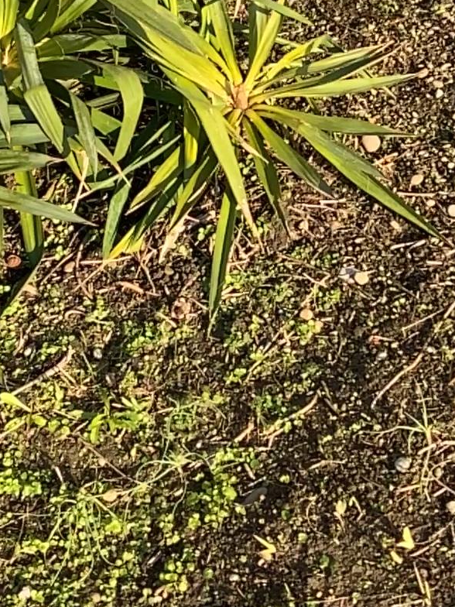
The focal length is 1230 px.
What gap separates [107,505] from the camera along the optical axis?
1.76 metres

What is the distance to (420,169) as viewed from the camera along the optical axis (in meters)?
2.24

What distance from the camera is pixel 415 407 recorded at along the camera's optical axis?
1.80 meters

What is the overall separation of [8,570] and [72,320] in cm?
47

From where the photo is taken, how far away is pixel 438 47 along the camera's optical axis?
8.50 feet

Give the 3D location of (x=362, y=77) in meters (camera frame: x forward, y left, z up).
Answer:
(2.31, -0.26, 0.43)

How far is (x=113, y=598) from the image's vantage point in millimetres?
1654

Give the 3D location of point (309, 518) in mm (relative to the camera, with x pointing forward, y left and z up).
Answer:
(1690, -111, -281)

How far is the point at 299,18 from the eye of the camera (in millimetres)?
2671

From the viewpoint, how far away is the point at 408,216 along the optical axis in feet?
7.01

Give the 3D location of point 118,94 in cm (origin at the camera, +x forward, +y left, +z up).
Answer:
(220, 20, 38)

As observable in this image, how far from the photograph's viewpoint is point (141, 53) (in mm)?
2246

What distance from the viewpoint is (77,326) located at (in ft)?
6.68
